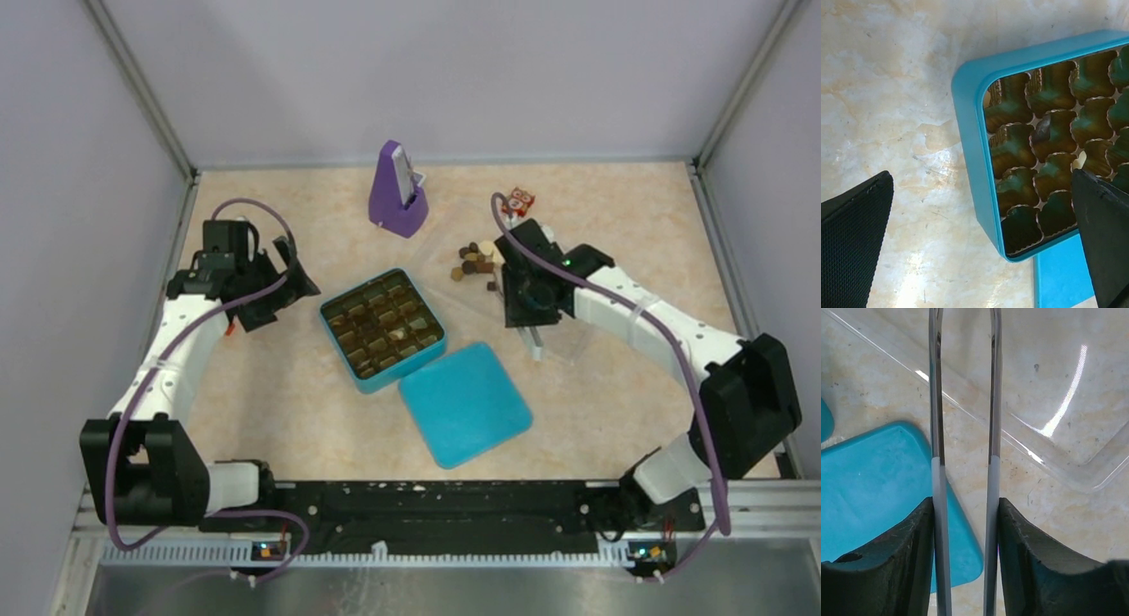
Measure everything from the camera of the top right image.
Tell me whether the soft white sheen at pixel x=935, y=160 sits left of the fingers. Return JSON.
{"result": true}

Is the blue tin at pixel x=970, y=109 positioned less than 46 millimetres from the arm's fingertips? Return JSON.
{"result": false}

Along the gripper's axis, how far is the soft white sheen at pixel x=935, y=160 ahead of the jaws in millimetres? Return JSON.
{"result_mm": 85}

